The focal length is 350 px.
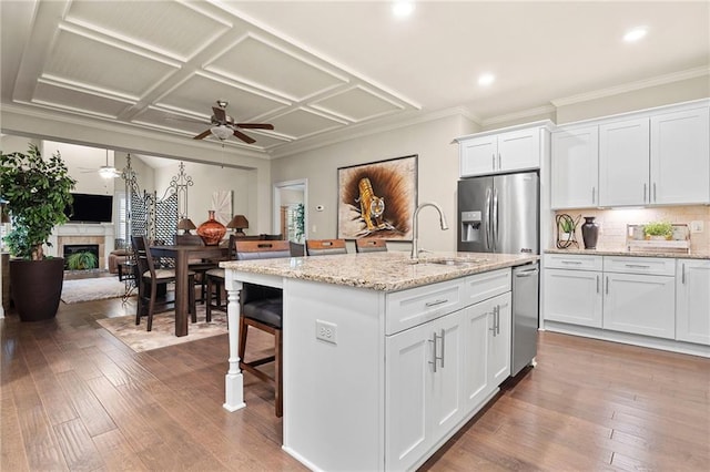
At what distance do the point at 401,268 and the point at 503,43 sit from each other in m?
2.40

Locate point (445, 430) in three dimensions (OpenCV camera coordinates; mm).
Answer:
(425, 915, 1653)

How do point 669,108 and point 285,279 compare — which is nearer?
point 285,279

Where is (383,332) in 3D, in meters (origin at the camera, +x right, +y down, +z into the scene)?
(0.10, 0.36, 1.30)

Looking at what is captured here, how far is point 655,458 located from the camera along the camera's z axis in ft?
5.43

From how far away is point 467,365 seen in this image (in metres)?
1.81

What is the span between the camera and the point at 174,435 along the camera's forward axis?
5.92 feet

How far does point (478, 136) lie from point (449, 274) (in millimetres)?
3212

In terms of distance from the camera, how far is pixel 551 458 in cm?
164

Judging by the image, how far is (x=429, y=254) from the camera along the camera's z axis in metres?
2.97

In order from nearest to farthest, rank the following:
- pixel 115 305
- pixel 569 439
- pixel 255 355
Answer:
pixel 569 439 → pixel 255 355 → pixel 115 305

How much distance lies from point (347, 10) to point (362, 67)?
909 mm

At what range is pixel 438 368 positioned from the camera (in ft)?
5.16

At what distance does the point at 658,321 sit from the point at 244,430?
360 centimetres

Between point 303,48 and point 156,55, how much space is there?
1331 millimetres

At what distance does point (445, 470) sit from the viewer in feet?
5.13

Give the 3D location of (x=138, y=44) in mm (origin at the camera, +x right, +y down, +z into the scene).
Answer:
(-1828, -1613, 2965)

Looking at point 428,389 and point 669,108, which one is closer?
point 428,389

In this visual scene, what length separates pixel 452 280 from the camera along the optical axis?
1681 mm

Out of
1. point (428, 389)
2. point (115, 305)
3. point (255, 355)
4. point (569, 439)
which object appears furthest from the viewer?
point (115, 305)

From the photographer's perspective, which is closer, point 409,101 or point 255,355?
point 255,355

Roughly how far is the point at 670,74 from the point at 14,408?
596 centimetres

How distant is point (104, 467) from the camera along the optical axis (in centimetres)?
157
